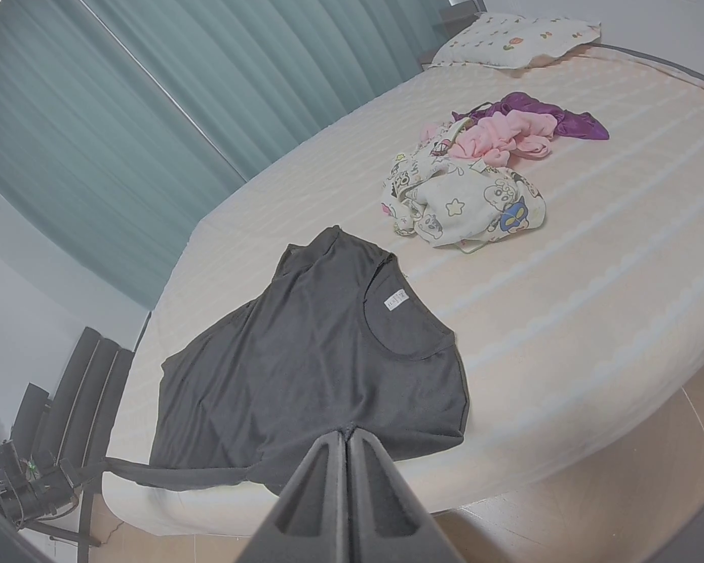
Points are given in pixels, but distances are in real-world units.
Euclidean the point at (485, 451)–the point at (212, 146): 188.3 centimetres
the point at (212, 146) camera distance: 143.5 centimetres
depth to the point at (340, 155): 84.0 centimetres
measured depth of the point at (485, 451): 20.2 centimetres
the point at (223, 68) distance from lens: 115.6 centimetres
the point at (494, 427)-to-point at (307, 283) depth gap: 25.5 centimetres
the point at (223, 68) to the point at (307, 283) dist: 154.0 centimetres
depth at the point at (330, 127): 119.4 centimetres
